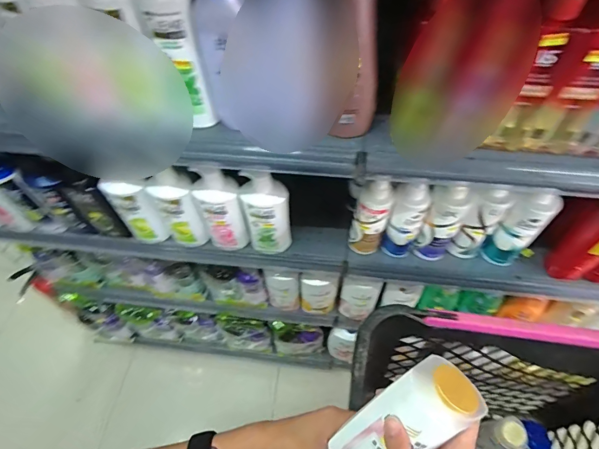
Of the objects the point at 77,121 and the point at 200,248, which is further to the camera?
the point at 200,248

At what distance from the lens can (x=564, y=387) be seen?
773mm

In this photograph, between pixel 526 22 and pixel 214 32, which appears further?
pixel 214 32

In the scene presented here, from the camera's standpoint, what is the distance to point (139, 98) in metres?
0.56

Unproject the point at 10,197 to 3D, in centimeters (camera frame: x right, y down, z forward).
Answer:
(-59.0, -5.3, 77.1)

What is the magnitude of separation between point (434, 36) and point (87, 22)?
1.392 ft

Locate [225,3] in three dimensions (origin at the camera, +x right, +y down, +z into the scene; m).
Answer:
(-0.084, -0.252, 0.434)

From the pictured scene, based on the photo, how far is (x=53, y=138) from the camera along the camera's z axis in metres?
0.67

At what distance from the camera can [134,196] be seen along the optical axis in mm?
731

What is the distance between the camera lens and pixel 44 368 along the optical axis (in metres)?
1.62

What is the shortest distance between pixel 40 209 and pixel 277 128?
0.59 m

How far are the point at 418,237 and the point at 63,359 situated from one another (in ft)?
5.36

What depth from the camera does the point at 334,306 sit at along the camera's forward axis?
109.6cm

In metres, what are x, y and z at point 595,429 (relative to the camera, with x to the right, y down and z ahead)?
(0.629, 0.436, 0.771)

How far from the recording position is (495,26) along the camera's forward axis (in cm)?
41.3

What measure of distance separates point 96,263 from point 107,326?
328 mm

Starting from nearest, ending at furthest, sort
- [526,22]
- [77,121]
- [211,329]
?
[526,22]
[77,121]
[211,329]

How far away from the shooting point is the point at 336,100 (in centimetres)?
53.9

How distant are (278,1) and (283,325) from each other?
3.024 feet

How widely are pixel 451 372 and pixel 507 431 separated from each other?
1.867 feet

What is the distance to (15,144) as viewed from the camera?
2.220 ft

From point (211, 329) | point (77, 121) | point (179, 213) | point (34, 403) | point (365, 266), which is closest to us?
point (77, 121)

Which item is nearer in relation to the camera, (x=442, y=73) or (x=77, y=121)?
(x=442, y=73)
